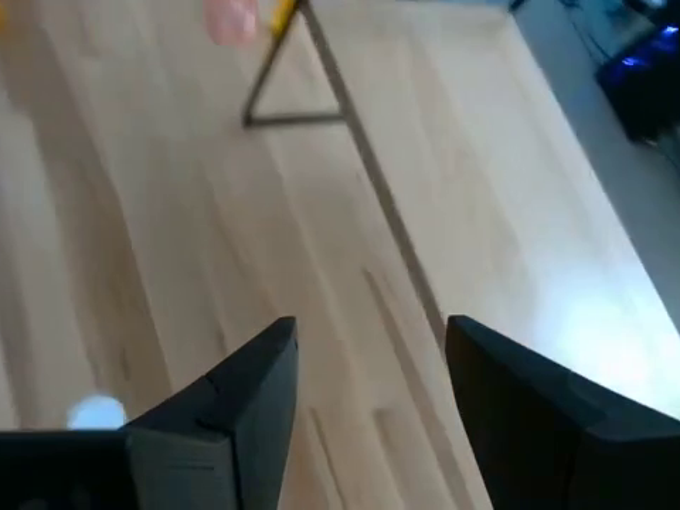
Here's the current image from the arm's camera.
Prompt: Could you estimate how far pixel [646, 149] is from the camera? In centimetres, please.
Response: Estimated at 240.5 centimetres.

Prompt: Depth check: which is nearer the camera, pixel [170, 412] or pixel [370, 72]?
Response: pixel [170, 412]

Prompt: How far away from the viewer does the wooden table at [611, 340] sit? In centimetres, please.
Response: It's roughly 29.4 centimetres from the lens.

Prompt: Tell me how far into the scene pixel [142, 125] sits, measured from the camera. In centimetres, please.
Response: It's about 36.2 centimetres away.

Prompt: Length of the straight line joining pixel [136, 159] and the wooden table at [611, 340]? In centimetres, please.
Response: Somewhere around 35.9 centimetres.

